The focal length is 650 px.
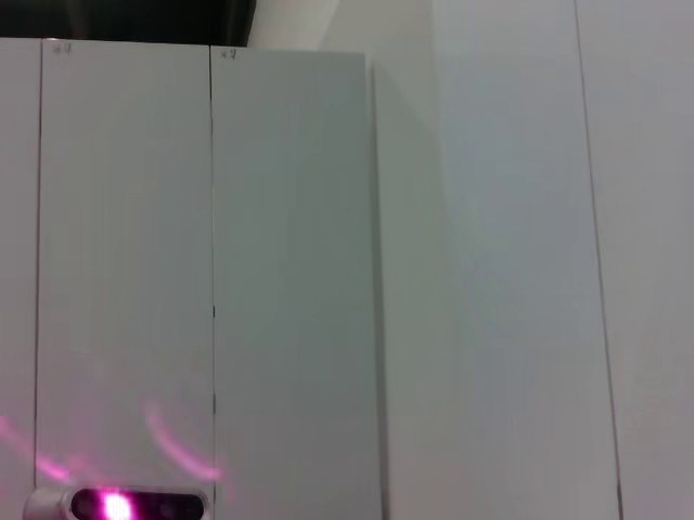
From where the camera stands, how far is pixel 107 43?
1424 millimetres

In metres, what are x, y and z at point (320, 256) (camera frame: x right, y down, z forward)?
(-0.074, -0.014, 1.436)

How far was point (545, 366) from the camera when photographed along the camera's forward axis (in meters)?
0.844

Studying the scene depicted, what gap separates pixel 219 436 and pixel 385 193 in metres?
0.617

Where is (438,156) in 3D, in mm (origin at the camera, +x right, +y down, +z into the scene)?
(147, -185, 1145)

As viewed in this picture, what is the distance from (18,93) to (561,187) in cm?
115.0

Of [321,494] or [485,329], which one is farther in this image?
[321,494]

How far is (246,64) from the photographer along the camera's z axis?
4.773 feet

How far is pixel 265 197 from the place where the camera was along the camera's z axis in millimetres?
1433

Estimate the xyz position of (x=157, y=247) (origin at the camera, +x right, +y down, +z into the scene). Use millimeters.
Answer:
(-415, -32, 1393)

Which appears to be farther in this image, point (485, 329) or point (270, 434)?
point (270, 434)

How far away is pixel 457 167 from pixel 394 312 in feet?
1.308

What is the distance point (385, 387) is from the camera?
4.646 ft

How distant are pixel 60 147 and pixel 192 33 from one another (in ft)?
10.178

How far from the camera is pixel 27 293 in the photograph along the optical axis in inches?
53.45

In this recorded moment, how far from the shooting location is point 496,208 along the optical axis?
3.137 ft

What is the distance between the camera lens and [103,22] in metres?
4.086

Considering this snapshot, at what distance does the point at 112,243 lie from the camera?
4.537ft

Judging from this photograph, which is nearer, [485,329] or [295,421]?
[485,329]

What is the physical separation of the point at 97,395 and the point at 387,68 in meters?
0.906

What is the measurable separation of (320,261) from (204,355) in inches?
12.45
